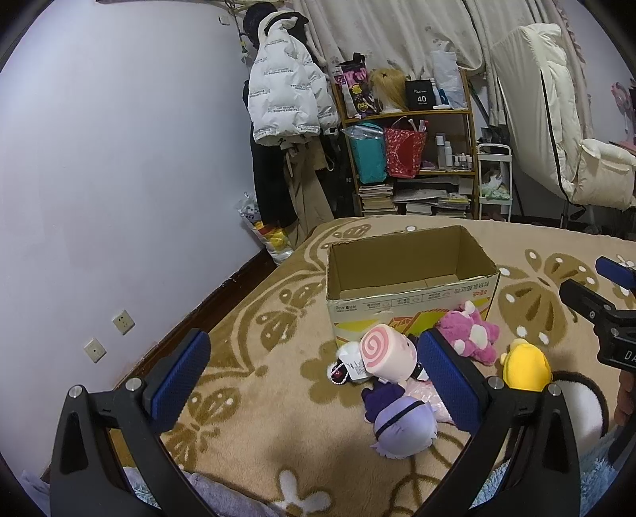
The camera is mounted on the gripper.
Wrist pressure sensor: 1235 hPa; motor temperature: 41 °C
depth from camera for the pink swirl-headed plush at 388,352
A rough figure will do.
10 in.
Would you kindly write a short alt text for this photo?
Robot grippers reach over a bed in a bedroom with soft toys scattered on a patterned blanket.
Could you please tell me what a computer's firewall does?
A firewall monitors network traffic and blocks connections that its rules do not allow.
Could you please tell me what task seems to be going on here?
Packing plush toys away
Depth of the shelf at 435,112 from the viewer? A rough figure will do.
37 in.
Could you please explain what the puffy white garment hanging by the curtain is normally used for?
It is normally worn to keep warm in cold weather.
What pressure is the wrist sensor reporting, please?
The wrist sensor is reporting a pressure of 1235 hPa.
